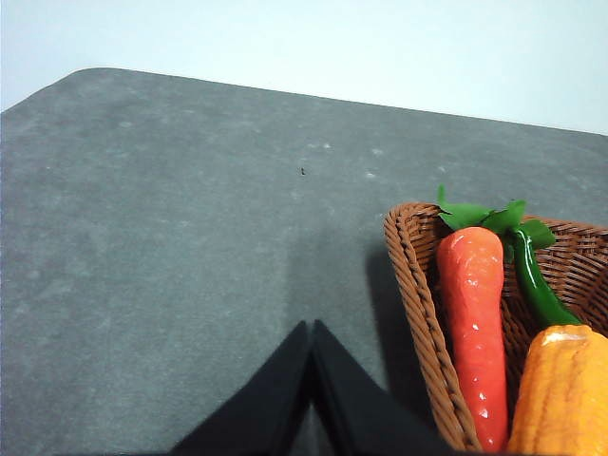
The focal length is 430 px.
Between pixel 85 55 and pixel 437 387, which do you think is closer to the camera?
pixel 437 387

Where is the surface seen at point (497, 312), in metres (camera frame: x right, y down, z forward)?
(0.106, 0.050, 0.253)

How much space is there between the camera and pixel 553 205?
501 millimetres

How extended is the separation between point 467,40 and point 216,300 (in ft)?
1.959

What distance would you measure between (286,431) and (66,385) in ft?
0.677

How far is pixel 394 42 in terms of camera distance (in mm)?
679

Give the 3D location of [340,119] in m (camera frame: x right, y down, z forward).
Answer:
(0.037, -0.163, 0.651)

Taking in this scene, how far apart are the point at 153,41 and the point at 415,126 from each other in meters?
0.426

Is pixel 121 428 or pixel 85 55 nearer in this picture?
pixel 121 428

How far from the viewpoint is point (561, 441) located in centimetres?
17.5

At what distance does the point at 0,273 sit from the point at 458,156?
1.707ft

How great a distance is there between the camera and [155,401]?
23.1 centimetres

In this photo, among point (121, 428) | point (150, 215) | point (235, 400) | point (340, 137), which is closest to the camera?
point (235, 400)

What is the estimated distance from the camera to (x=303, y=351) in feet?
0.347

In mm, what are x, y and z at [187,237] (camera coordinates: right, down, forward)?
(-105, 9, 353)

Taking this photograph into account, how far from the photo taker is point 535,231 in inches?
12.02

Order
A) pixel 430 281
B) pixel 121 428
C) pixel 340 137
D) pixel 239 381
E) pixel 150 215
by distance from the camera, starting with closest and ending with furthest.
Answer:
pixel 121 428 < pixel 239 381 < pixel 430 281 < pixel 150 215 < pixel 340 137

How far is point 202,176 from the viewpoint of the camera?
0.442m

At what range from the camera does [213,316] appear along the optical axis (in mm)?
286

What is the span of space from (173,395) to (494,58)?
2.261 ft

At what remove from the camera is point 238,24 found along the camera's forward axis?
0.660 meters

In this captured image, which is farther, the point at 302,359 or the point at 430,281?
the point at 430,281
